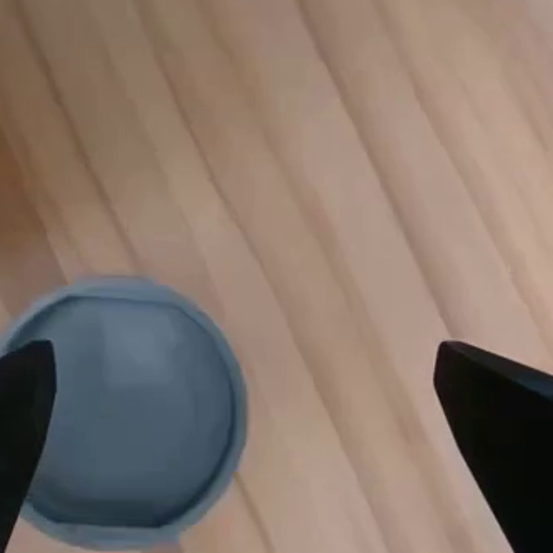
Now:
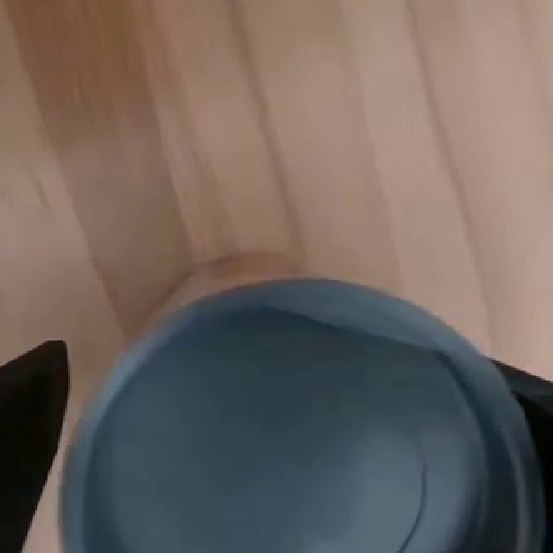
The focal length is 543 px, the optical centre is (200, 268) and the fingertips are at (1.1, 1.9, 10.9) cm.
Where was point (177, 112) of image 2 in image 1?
[61, 227]
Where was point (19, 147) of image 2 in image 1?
out of view
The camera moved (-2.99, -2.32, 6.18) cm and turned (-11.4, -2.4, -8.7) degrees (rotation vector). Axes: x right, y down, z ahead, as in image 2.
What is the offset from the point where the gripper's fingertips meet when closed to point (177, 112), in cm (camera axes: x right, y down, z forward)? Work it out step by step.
Match in image 1: (61, 227)
Lens distortion: small
Corrected for the turn = (61, 227) rotated by (11.4, 2.4, 8.7) degrees = (96, 97)
Parallax in x = 96 − 177 = -81 px
Pixels from centre = 96 − 200 = -104 px
Depth = (focal length × move right − pixels from centre × move ahead) ÷ parallax = (543 × (-2.99) − (-104) × 6.18) ÷ (-81) = (-1623.57 − (-642.72)) ÷ (-81) = -980.85 ÷ (-81) = 12.1 cm
Right of the camera = (x − centre x) × depth ÷ focal length = (177 − 200) × 12.1 ÷ 543 = -0.5 cm
Down from the camera = (y − centre y) × depth ÷ focal length = (112 − 268) × 12.1 ÷ 543 = -3.5 cm
Offset = (right, down, depth) − fingertips = (-0.5, -3.5, 12.1) − (1.1, 1.9, 10.9) = (-1.6, -5.4, 1.2) cm
Between the fingers? no
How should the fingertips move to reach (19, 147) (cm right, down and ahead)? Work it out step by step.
Match in image 1: out of view, so can't triangulate
Depth by eye ≈ 12.0 cm
Right of the camera = (x − centre x) × depth ÷ focal length = (19 − 200) × 12.0 ÷ 543 = -4.0 cm
Down from the camera = (y − centre y) × depth ÷ focal length = (147 − 268) × 12.0 ÷ 543 = -2.7 cm
Offset = (right, down, depth) − fingertips = (-4.0, -2.7, 12.0) − (1.1, 1.9, 10.9) = (-5.1, -4.6, 1.1) cm
Between the fingers? no
